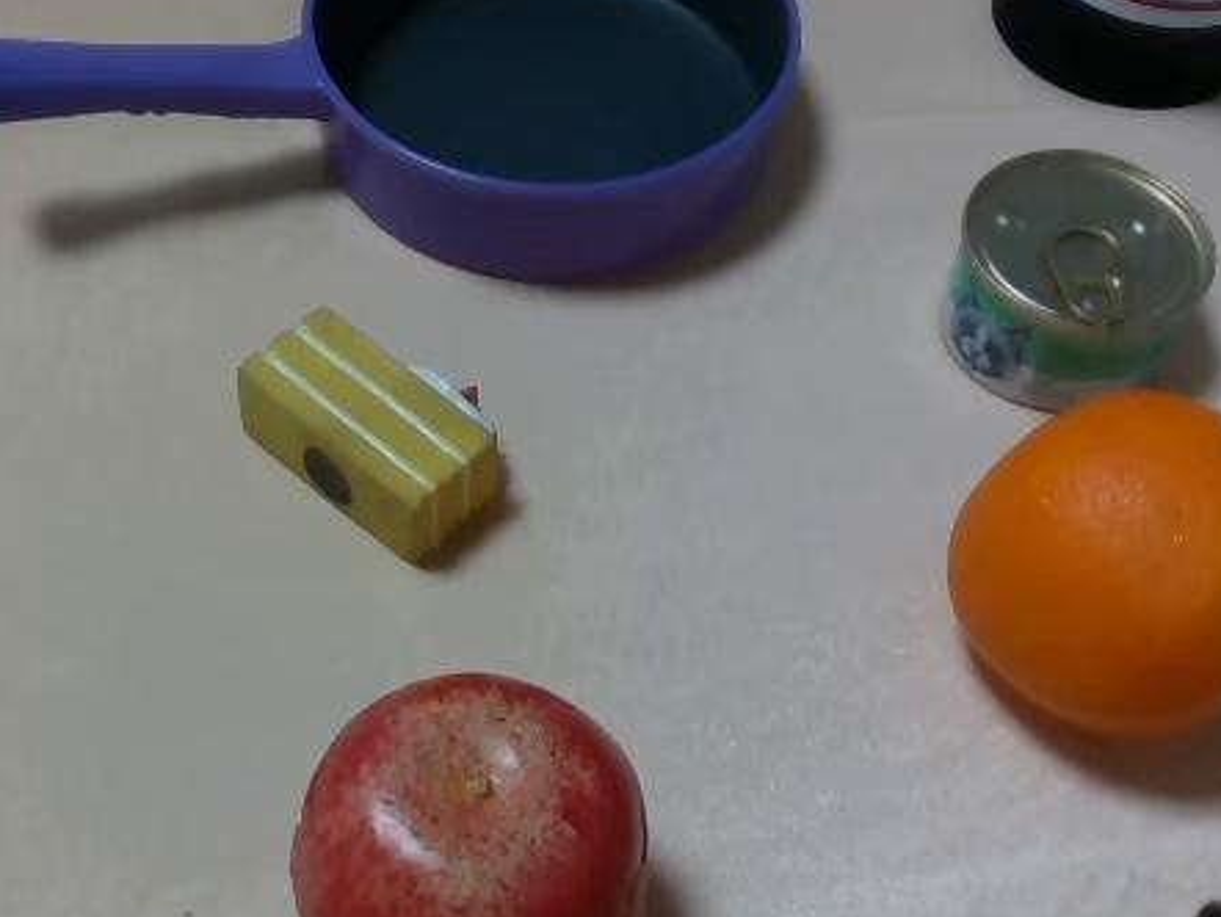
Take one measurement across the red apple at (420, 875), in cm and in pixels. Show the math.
Physical size ≈ 7.0 cm
Edge pixels: (291, 875), (647, 875)
Size in pixels = 647 - 291 = 356 px
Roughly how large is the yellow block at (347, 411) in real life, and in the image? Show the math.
Physical size ≈ 7.0 cm
Edge pixels: (265, 347), (478, 514)
Size in pixels = sqrt((478 - 265)^2 + (514 - 347)^2) = 271 px
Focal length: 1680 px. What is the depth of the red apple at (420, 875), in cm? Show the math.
Distance from the camera = focal length * physical size / size in pixels = 1680 * 7.0 / 356 = 33.0 cm
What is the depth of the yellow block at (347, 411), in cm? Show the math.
Distance from the camera = focal length * physical size / size in pixels = 1680 * 7.0 / 271 = 43.4 cm
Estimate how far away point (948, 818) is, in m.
0.394
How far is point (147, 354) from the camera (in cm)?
46.5
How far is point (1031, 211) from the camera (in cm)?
44.8
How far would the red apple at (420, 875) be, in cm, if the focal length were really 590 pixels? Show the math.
Distance from the camera = focal length * physical size / size in pixels = 590 * 7.0 / 356 = 11.6 cm
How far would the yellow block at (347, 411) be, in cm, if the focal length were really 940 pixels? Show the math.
Distance from the camera = focal length * physical size / size in pixels = 940 * 7.0 / 271 = 24.3 cm
